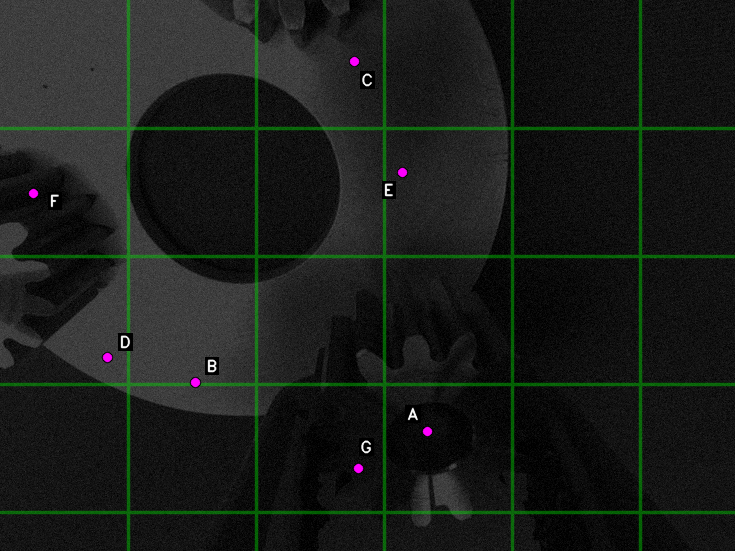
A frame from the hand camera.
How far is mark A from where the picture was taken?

8.0cm

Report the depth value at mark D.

12.0cm

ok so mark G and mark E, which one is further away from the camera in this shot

mark E

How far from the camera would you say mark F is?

9.3cm

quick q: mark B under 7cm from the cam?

no

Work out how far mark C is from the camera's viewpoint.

10.2cm

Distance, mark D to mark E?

9.3cm

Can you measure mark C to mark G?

8.7cm

